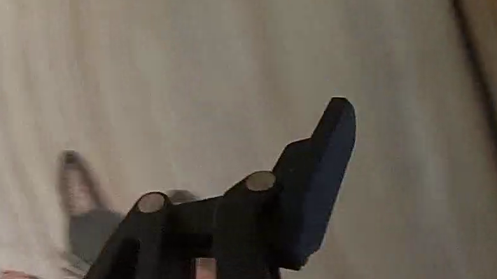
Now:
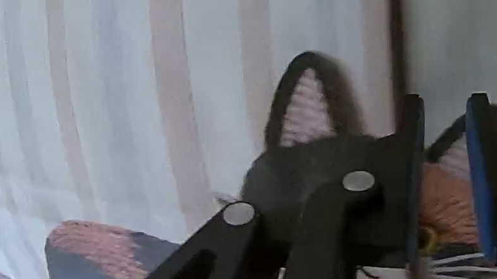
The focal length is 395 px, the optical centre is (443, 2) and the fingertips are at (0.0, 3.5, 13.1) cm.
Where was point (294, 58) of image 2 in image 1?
[60, 154]
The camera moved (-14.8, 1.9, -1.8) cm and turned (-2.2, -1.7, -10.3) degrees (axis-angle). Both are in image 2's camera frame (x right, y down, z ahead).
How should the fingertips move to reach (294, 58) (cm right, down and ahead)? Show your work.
In image 1: (60, 154)
Lens distortion: too large to triangulate
Depth by eye ≈ 11.5 cm
Right of the camera ≈ -4.6 cm
Down from the camera ≈ 1.7 cm
Offset = (right, down, depth) - fingertips = (-4.6, 1.7, 11.5) - (0.0, 3.5, 13.1) = (-4.6, -1.8, -1.6) cm
Would closing now pinch that exact spot? no
